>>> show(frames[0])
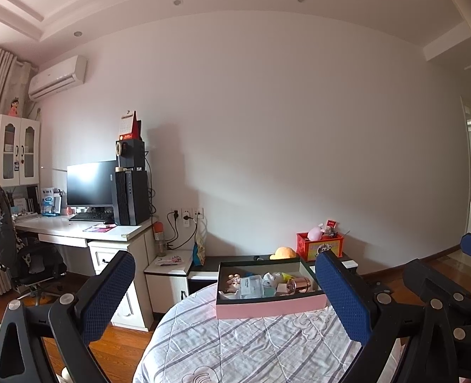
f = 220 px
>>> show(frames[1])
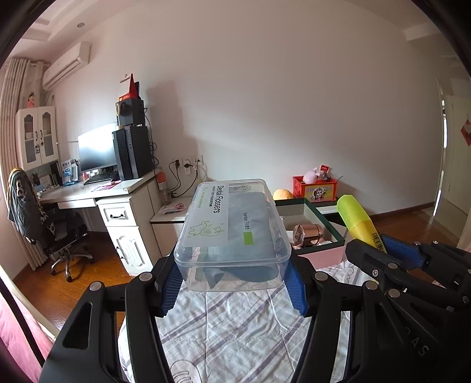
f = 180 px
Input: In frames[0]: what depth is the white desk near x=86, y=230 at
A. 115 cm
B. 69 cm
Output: A
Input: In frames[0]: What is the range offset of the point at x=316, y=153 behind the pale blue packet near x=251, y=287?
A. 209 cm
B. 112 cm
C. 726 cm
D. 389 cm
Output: B
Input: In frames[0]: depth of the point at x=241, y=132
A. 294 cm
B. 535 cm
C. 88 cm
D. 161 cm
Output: D
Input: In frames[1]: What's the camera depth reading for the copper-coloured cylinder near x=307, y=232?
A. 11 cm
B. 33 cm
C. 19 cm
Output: B
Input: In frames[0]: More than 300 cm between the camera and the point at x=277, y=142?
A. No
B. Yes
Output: A
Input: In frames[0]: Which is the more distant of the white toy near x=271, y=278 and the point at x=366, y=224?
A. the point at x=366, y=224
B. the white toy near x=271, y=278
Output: A
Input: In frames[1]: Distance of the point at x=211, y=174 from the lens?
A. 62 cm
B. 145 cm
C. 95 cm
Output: B
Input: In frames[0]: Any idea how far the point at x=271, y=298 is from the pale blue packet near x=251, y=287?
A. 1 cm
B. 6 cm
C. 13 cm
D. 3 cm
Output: B
